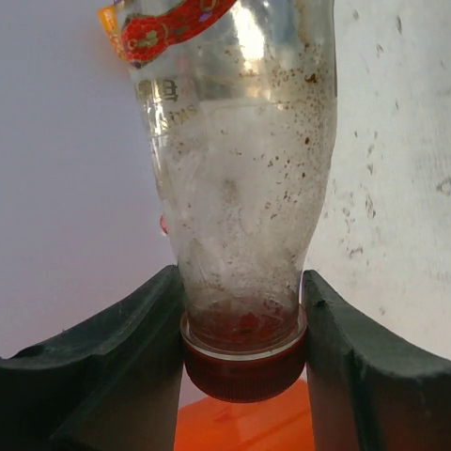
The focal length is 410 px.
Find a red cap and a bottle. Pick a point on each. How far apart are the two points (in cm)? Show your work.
Red cap: at (241, 380), depth ≈ 10.6 cm
Bottle: at (231, 58), depth ≈ 7.6 cm
Gap across the image ≈ 7.1 cm
Depth gap = 10.6 - 7.6 = 3.0 cm
Straight-line distance = √(gap across the image² + depth gap²) = √(7.1² + 3.0²) = 7.7 cm
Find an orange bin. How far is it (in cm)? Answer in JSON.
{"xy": [270, 425], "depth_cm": 44.2}
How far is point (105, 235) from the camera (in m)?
0.712
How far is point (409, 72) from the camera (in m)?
0.294
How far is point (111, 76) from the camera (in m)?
0.723
